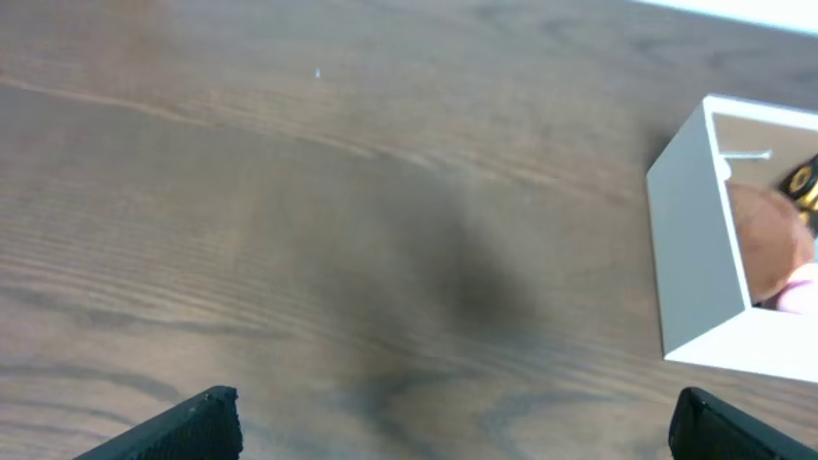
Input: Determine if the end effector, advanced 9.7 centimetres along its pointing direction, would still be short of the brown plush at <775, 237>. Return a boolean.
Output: True
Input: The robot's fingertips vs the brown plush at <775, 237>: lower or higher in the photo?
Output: Lower
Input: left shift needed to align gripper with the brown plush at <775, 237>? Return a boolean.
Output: False
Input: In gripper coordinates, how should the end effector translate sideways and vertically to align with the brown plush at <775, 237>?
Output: 23.4 centimetres right and 6.1 centimetres down
